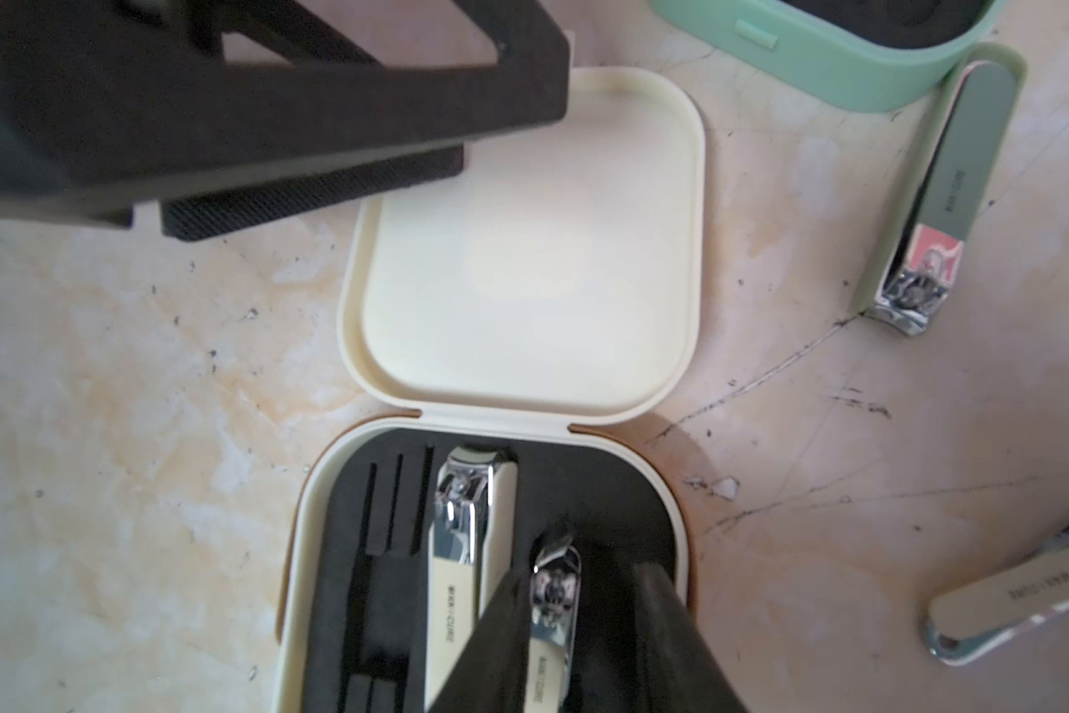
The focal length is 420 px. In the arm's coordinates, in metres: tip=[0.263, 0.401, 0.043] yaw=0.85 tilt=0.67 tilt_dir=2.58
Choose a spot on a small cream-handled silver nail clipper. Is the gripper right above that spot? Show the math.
Small cream-handled silver nail clipper: pixel (551, 646)
Going straight down, the gripper lands at: (580, 590)
Offset right in the picture ≈ -0.007 m
Offset up in the picture ≈ -0.013 m
Picture right, in the arm's axes = (cos(yaw), sin(yaw)) = (cos(0.85), sin(0.85)) = (0.660, 0.751)
Picture up, in the arm's axes = (-sin(yaw), cos(yaw)) = (-0.751, 0.660)
Move = offset right × picture right + offset up × picture up = -0.007 × (0.660, 0.751) + (-0.013) × (-0.751, 0.660) = (0.005, -0.014) m
Target = tip + move = (0.263, 0.401) + (0.005, -0.014) = (0.268, 0.387) m
Length of the move = √(0.005² + (-0.014)²) = 0.015 m
Lined up (within 0.02 m)? 0.015 < 0.02, so yes
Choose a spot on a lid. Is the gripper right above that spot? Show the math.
Lid: pixel (527, 259)
Going straight down, the gripper lands at: (580, 590)
Offset right in the picture ≈ -0.019 m
Offset up in the picture ≈ 0.090 m
Picture right, in the arm's axes = (cos(yaw), sin(yaw)) = (cos(0.85), sin(0.85)) = (0.660, 0.751)
Picture up, in the arm's axes = (-sin(yaw), cos(yaw)) = (-0.751, 0.660)
Move = offset right × picture right + offset up × picture up = -0.019 × (0.660, 0.751) + 0.090 × (-0.751, 0.660) = (-0.080, 0.045) m
Target = tip + move = (0.263, 0.401) + (-0.080, 0.045) = (0.183, 0.446) m
Length of the move = √((-0.080)² + 0.045²) = 0.092 m
Lined up (within 0.02 m)? 0.092 ≥ 0.02, so no
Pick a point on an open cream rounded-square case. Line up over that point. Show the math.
Open cream rounded-square case: pixel (307, 537)
Going straight down, the gripper lands at: (580, 590)
Offset right in the picture ≈ -0.077 m
Offset up in the picture ≈ 0.010 m
Picture right, in the arm's axes = (cos(yaw), sin(yaw)) = (cos(0.85), sin(0.85)) = (0.660, 0.751)
Picture up, in the arm's axes = (-sin(yaw), cos(yaw)) = (-0.751, 0.660)
Move = offset right × picture right + offset up × picture up = -0.077 × (0.660, 0.751) + 0.010 × (-0.751, 0.660) = (-0.058, -0.051) m
Target = tip + move = (0.263, 0.401) + (-0.058, -0.051) = (0.205, 0.350) m
Length of the move = √((-0.058)² + (-0.051)²) = 0.077 m
Already lined up (within 0.02 m)? 0.077 ≥ 0.02, so no
